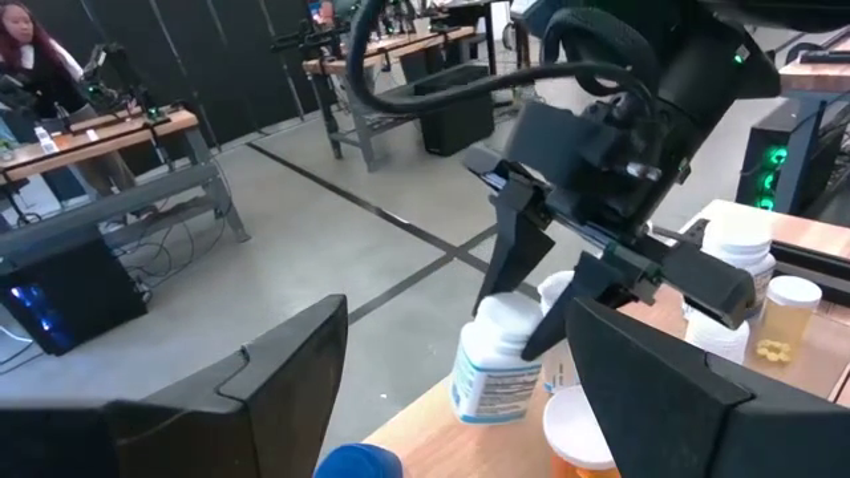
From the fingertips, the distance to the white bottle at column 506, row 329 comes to 0.160 metres.
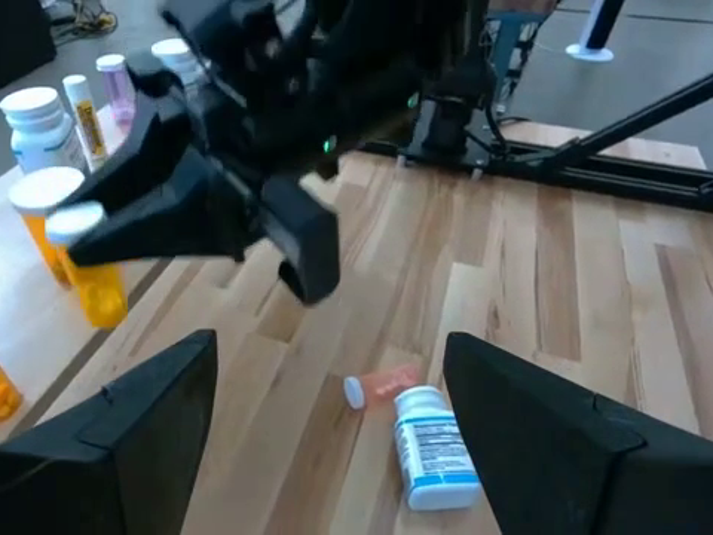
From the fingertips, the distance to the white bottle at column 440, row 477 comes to 0.269 metres.
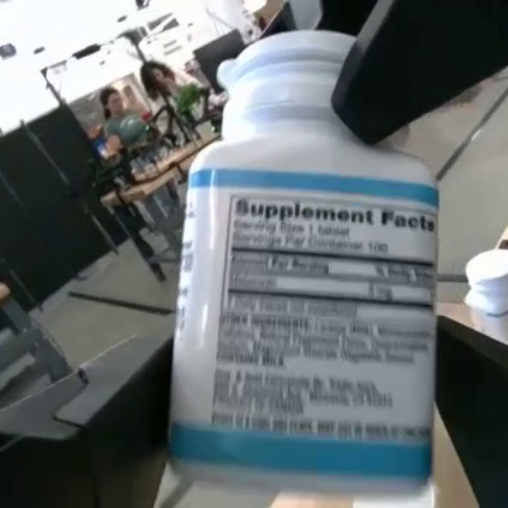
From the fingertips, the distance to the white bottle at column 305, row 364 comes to 0.030 metres.
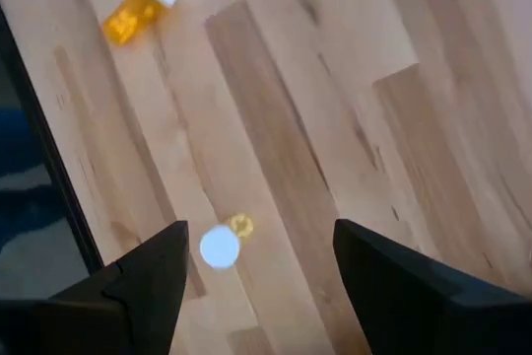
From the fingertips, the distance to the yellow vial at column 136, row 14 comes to 0.239 metres.
